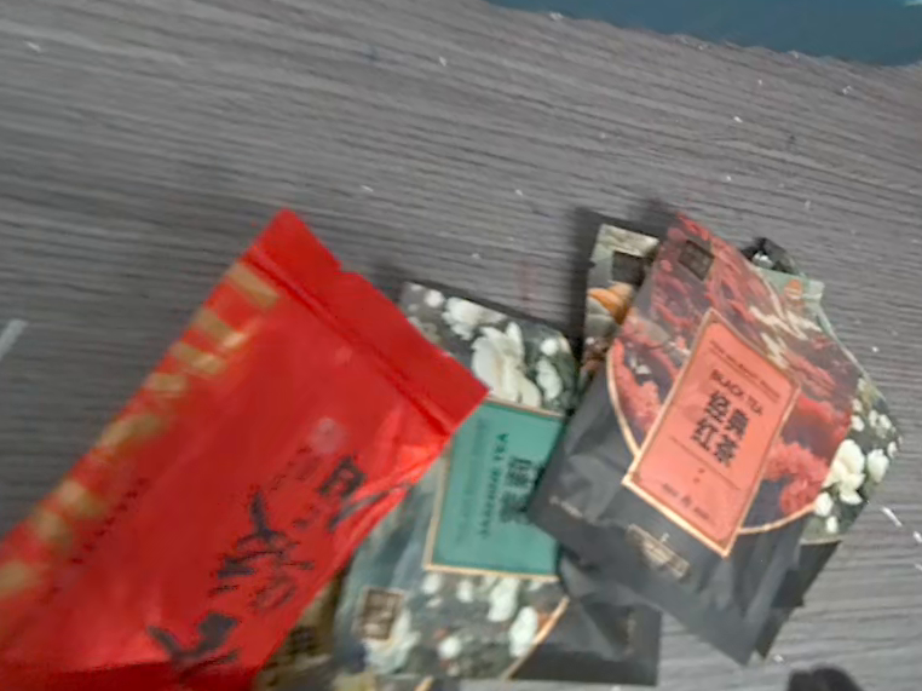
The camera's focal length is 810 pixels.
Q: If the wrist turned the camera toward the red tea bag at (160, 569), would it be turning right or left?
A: Left
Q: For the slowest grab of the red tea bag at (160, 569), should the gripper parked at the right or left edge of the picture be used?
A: Right
